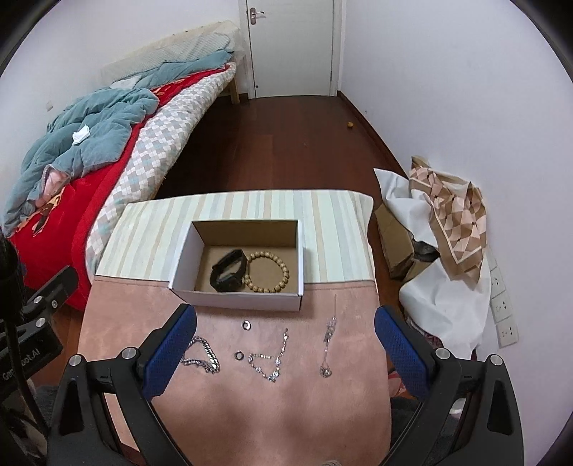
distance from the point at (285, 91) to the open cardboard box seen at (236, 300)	233.7cm
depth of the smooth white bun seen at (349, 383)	no smooth white bun in this image
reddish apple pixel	no reddish apple visible
